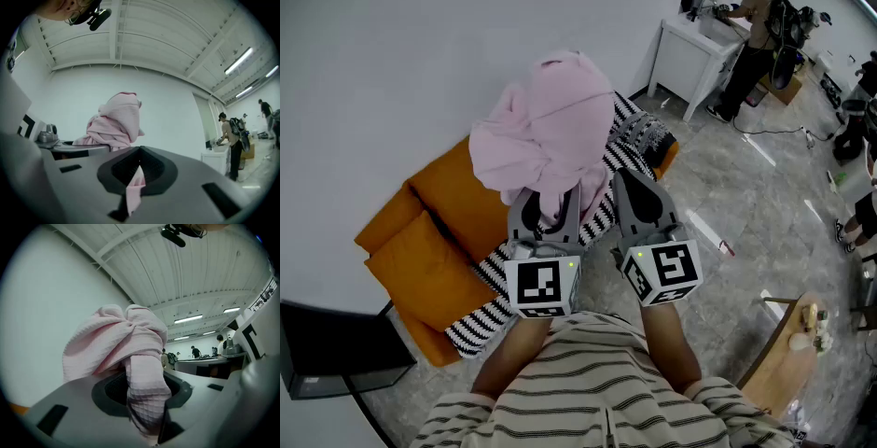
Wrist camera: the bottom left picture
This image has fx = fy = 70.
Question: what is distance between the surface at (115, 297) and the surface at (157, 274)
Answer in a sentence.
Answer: Measured point to point, the surface at (115, 297) and the surface at (157, 274) are 941 millimeters apart.

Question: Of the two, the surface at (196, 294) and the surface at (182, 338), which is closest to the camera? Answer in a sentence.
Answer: Looking at the surface at (196, 294) and the surface at (182, 338), the camera sits closer to the surface at (196, 294).

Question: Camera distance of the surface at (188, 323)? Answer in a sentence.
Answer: Measured from the camera, the surface at (188, 323) is 2725 millimeters away.

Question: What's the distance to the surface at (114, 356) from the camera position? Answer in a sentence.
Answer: From the viewpoint of this photo, the surface at (114, 356) is 85 millimeters away.

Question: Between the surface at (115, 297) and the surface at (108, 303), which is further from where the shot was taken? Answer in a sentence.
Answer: For the surface at (108, 303) versus the surface at (115, 297), the deeper object is the surface at (115, 297).

